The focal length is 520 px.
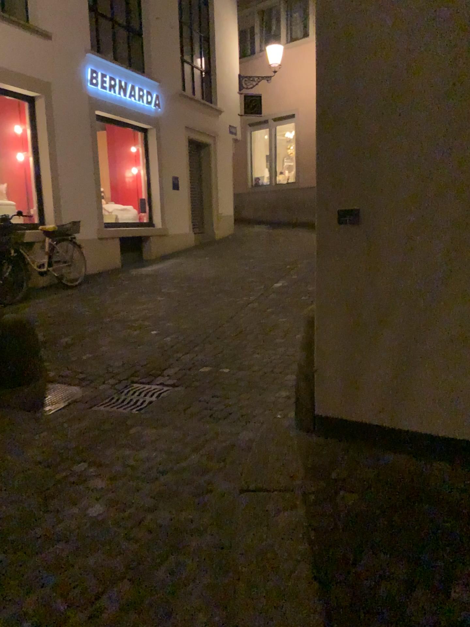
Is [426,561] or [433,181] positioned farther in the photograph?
[433,181]

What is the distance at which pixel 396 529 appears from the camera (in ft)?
6.46

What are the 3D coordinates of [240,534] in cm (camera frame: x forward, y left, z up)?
(206, -2, -90)

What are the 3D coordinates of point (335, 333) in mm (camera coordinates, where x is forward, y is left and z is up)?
(2676, -521, -136)

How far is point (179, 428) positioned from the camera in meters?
3.15

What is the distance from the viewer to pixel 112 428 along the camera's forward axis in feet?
10.6

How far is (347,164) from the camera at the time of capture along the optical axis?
8.22 ft

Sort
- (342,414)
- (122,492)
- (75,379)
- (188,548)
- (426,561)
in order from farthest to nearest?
(75,379) → (342,414) → (122,492) → (188,548) → (426,561)

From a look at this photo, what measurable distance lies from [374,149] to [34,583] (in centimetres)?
229

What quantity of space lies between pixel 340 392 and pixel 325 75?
157 cm

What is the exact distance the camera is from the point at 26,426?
3352mm

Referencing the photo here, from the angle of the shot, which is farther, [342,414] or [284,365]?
[284,365]

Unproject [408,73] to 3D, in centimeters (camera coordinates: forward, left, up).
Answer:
(231, -78, 103)

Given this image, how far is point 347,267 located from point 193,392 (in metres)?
1.66

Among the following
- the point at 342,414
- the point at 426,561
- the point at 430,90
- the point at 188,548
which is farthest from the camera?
the point at 342,414

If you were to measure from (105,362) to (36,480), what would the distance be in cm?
191

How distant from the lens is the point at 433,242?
2369 millimetres

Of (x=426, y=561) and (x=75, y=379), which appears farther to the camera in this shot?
(x=75, y=379)

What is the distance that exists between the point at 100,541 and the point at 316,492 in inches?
36.3

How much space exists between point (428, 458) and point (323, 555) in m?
0.90

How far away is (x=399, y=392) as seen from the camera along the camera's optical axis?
8.38 feet

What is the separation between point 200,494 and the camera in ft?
7.86

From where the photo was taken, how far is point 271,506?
7.24 ft
